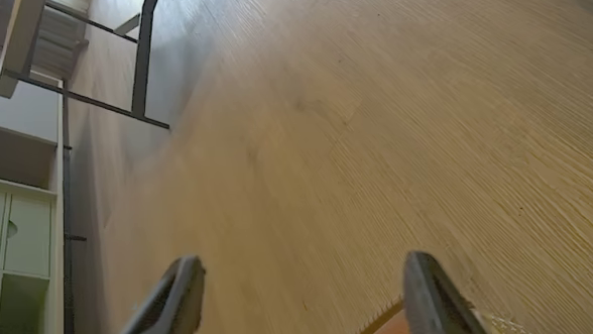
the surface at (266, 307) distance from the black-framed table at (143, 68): 97.6 centimeters.
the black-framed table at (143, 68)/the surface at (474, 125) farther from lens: The black-framed table at (143, 68).
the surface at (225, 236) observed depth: 106.7 centimeters.
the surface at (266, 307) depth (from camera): 87.1 centimeters.
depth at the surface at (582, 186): 48.2 centimeters.
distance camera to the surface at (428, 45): 71.2 centimeters.
